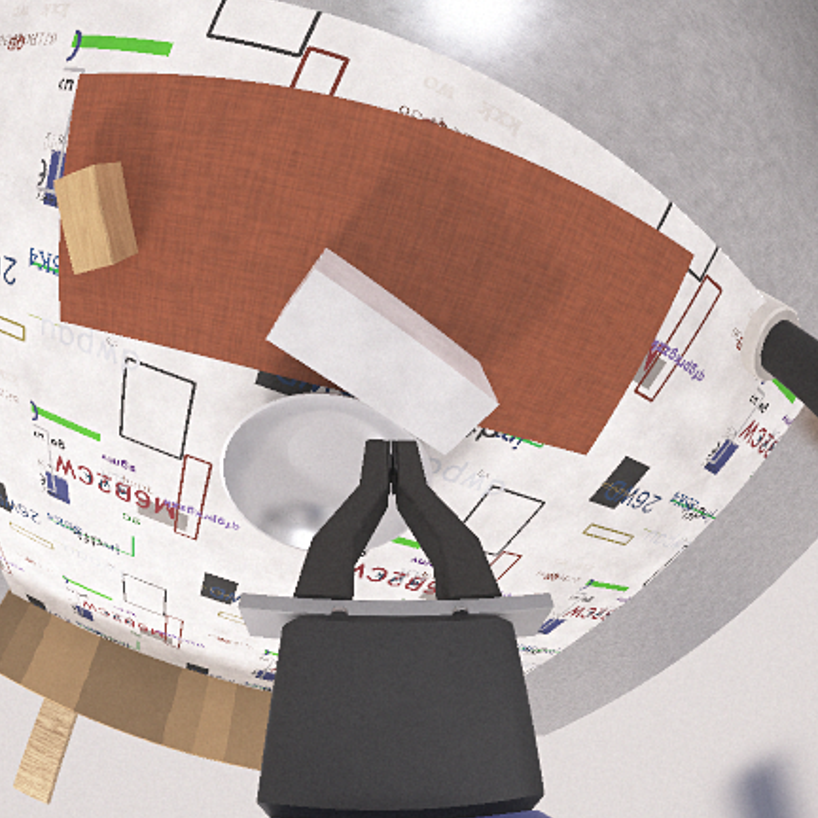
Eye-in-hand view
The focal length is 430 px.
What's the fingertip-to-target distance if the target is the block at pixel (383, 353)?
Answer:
3.9 inches
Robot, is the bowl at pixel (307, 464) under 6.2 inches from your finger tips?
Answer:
nope
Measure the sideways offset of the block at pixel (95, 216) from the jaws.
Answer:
8.2 inches to the left
